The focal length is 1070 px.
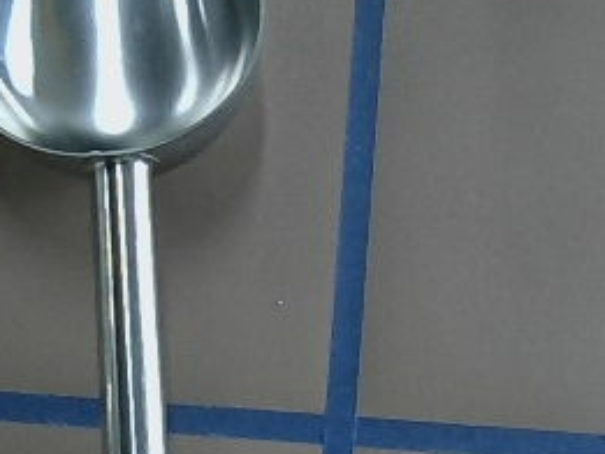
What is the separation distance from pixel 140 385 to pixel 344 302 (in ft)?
0.280

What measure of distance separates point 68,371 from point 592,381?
0.566 feet

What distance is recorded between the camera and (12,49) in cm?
34.2

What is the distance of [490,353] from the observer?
353mm

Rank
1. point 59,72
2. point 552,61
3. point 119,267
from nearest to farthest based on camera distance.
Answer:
1. point 119,267
2. point 59,72
3. point 552,61

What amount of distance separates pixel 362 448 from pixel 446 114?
116mm

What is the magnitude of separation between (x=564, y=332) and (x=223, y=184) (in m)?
0.123

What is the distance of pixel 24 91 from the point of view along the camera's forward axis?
339mm

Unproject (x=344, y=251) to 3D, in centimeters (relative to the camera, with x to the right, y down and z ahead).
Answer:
(1.4, 0.8, 35.8)

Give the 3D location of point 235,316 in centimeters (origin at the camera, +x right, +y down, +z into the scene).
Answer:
(-2.2, 3.0, 35.5)

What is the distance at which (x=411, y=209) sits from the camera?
0.361 m

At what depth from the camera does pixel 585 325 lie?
355mm

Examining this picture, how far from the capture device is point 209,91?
1.109 ft

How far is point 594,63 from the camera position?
0.370m

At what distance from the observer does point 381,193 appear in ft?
1.188

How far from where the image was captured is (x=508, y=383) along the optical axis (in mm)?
351

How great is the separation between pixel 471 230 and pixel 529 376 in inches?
2.04

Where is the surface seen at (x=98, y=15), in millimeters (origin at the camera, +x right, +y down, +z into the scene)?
(-65, -68, 347)

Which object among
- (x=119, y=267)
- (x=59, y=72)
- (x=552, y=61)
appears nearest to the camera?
(x=119, y=267)

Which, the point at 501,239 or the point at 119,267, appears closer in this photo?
the point at 119,267

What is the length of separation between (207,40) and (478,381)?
141 millimetres
